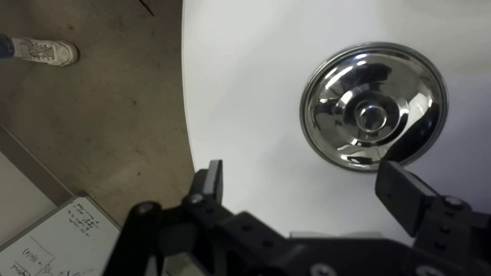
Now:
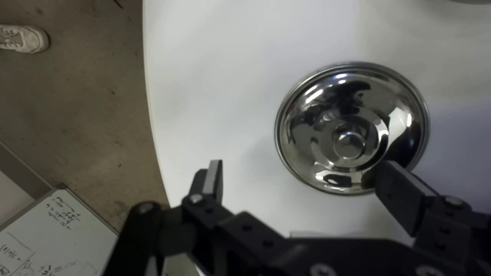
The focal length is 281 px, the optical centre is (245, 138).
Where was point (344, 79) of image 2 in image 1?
[365, 59]
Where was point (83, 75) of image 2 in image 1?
[108, 86]
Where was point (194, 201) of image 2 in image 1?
on the gripper
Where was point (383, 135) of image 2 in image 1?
[404, 114]
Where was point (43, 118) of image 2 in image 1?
[69, 127]
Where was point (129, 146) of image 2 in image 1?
[148, 155]
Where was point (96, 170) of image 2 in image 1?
[116, 178]
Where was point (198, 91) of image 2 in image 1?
[228, 75]
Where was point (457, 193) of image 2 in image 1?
[479, 169]
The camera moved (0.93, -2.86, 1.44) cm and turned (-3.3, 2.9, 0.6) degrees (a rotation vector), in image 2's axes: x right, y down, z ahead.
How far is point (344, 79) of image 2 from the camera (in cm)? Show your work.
In image 1: (365, 59)
Lens distortion: small
Corrected for the turn = (365, 59) rotated by (3.3, -2.9, -0.6) degrees = (350, 42)
Shift in y = 42 - 79 = -37 px
Pixels from centre = 42 - 138 = -96 px
Depth = (focal length * move down - pixels from centre * move ahead) / shift = (281 * (-2.86) - (-96) * 1.44) / (-37) = (-803.66 - (-138.24)) / (-37) = -665.42 / (-37) = 18.0 cm
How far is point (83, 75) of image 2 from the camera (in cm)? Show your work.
In image 1: (108, 86)
Lens distortion: small
Corrected for the turn = (108, 86) rotated by (3.3, -2.9, -0.6) degrees = (87, 69)
Shift in y = 69 - 75 = -6 px, too small to triangulate
Estimated depth: about 113.6 cm
